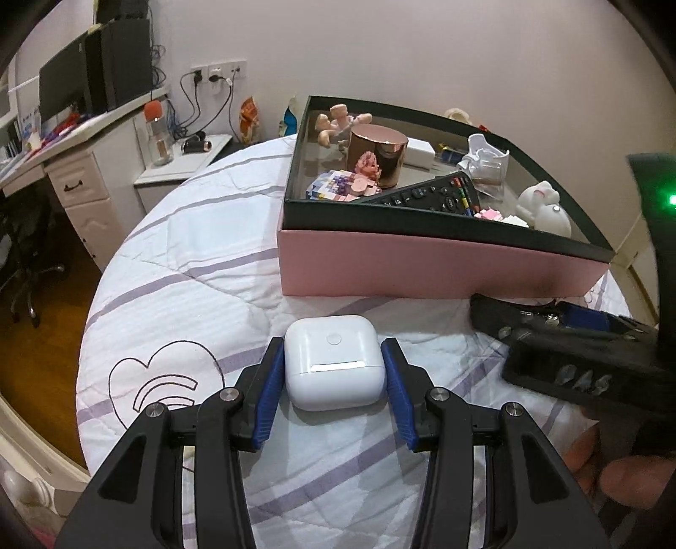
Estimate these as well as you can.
Q1. Tell me the distance from the camera to pixel <423, 270>.
A. 7 cm
B. 13 cm
C. 4 cm
A1. B

Q2. What's the distance to the rose-gold cylinder at <379, 153> from the camera position?
A. 17 cm
B. 35 cm
C. 9 cm
D. 71 cm
A2. A

Q3. What's the distance to the pink figurine at <338, 123> from the camera position?
A. 31 cm
B. 14 cm
C. 21 cm
D. 10 cm
A3. C

